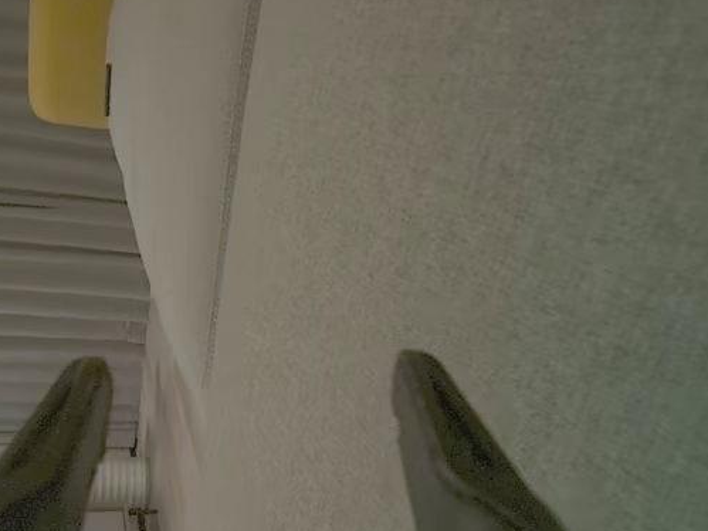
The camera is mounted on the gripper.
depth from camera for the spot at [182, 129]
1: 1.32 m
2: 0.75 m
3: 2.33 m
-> 2
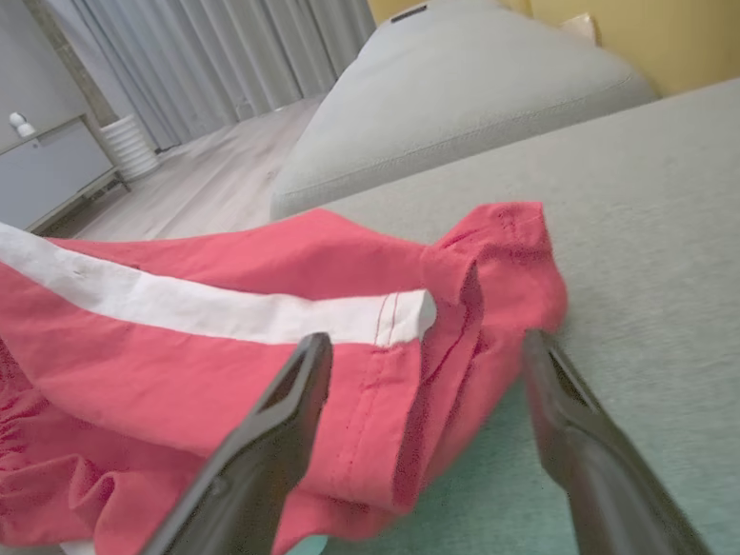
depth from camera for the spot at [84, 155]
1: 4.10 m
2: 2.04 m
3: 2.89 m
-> 3
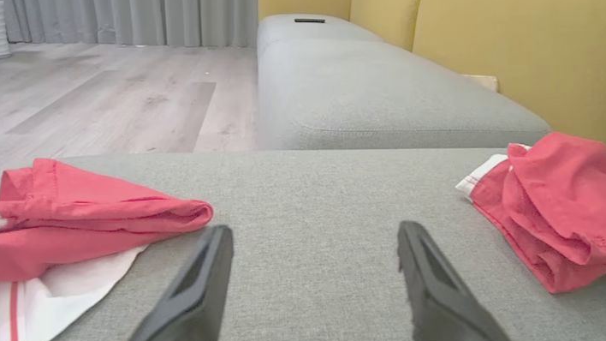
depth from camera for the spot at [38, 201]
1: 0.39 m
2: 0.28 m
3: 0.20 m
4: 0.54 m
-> 2
